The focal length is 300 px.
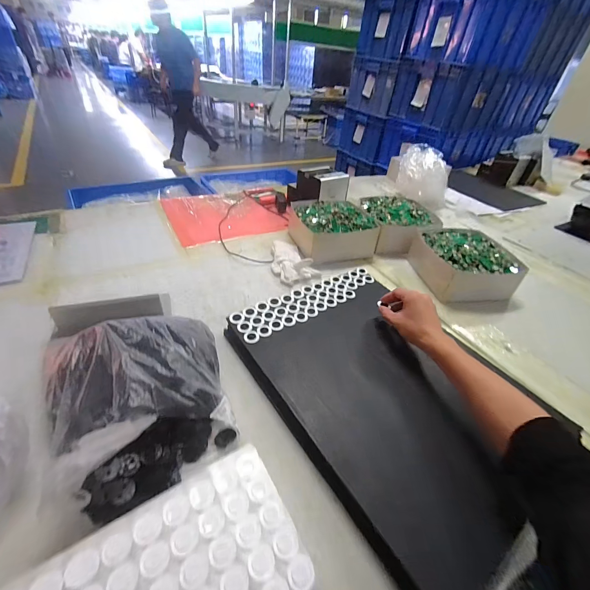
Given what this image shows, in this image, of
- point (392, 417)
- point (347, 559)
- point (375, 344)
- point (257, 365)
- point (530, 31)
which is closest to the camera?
point (347, 559)

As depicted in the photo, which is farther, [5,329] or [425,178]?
[425,178]

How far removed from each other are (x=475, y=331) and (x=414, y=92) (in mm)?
1563

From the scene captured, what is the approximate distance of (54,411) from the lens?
0.38m

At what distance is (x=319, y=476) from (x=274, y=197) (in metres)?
0.90

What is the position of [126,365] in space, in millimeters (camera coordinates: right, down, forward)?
(-226, 94, 403)

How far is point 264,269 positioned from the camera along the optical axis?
76.5 centimetres

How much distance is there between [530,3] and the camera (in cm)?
139.6

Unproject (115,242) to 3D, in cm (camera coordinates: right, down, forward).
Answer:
(-49.8, -14.7, 83.3)

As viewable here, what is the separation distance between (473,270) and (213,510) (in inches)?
27.37

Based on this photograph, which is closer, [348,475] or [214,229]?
[348,475]

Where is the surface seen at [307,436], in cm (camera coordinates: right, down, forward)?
(1.7, 19.6, 41.6)

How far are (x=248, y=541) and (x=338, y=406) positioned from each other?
0.662ft

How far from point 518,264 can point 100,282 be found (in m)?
1.00

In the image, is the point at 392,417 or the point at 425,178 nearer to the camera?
the point at 392,417

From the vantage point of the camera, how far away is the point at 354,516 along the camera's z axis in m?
0.36

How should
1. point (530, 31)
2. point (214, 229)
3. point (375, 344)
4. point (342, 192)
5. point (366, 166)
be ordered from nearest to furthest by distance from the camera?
point (375, 344) → point (214, 229) → point (342, 192) → point (530, 31) → point (366, 166)

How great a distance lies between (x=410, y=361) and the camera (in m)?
0.53

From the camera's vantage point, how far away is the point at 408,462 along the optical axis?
402 millimetres

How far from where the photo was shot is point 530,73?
1.70 metres

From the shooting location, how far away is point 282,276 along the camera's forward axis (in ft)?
2.41

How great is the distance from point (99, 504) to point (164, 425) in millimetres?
103

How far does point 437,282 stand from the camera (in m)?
0.74
